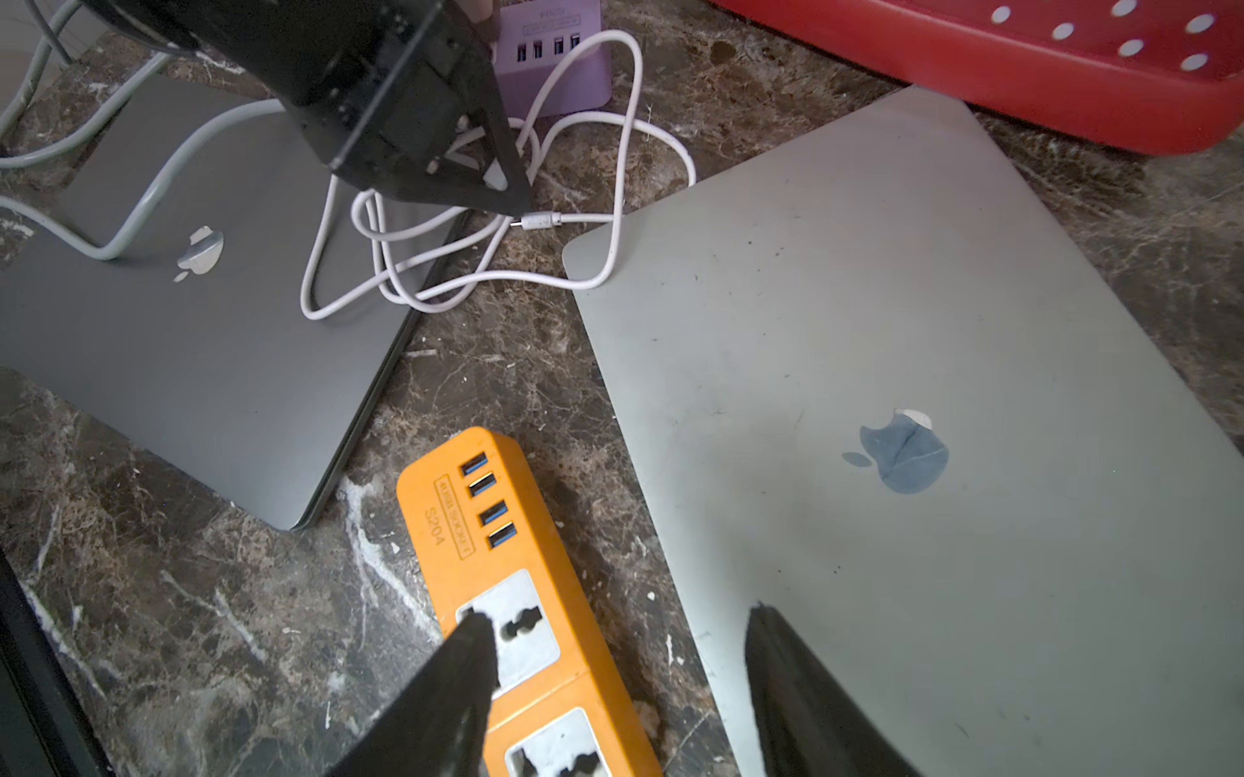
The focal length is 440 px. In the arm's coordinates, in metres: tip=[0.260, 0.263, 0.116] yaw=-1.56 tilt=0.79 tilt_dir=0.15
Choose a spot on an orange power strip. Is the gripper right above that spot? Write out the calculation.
Orange power strip: at (494, 562)
Where the gripper would land: (656, 586)
Offset right in the image ≈ -0.063 m
Offset up in the image ≈ 0.010 m
Image right, in the arm's axes = (cos(yaw), sin(yaw)) = (cos(-1.56), sin(-1.56)) = (0.011, -1.000)
Image up, in the arm's axes = (-sin(yaw), cos(yaw)) = (1.000, 0.011)
Move = offset right × image right + offset up × image up = -0.063 × (0.011, -1.000) + 0.010 × (1.000, 0.011) = (0.009, 0.063) m
Goal = tip + move = (0.260, 0.263) + (0.009, 0.063) = (0.269, 0.326) m
Length of the move = √(0.009² + 0.063²) = 0.064 m
Lined up (within 0.02 m)? 0.064 ≥ 0.02, so no
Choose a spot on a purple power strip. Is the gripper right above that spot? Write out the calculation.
Purple power strip: at (546, 28)
Where the gripper would land: (656, 586)
Offset right in the image ≈ -0.054 m
Offset up in the image ≈ 0.277 m
Image right, in the arm's axes = (cos(yaw), sin(yaw)) = (cos(-1.56), sin(-1.56)) = (0.011, -1.000)
Image up, in the arm's axes = (-sin(yaw), cos(yaw)) = (1.000, 0.011)
Move = offset right × image right + offset up × image up = -0.054 × (0.011, -1.000) + 0.277 × (1.000, 0.011) = (0.276, 0.057) m
Goal = tip + move = (0.260, 0.263) + (0.276, 0.057) = (0.536, 0.320) m
Length of the move = √(0.276² + 0.057²) = 0.282 m
Lined up (within 0.02 m)? 0.282 ≥ 0.02, so no
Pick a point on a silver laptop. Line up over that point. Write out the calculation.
Silver laptop: at (243, 390)
Where the gripper would land: (656, 586)
Offset right in the image ≈ -0.222 m
Offset up in the image ≈ 0.089 m
Image right, in the arm's axes = (cos(yaw), sin(yaw)) = (cos(-1.56), sin(-1.56)) = (0.011, -1.000)
Image up, in the arm's axes = (-sin(yaw), cos(yaw)) = (1.000, 0.011)
Move = offset right × image right + offset up × image up = -0.222 × (0.011, -1.000) + 0.089 × (1.000, 0.011) = (0.087, 0.223) m
Goal = tip + move = (0.260, 0.263) + (0.087, 0.223) = (0.347, 0.486) m
Length of the move = √(0.087² + 0.223²) = 0.239 m
Lined up to begin with (within 0.02 m)? 0.239 ≥ 0.02, so no
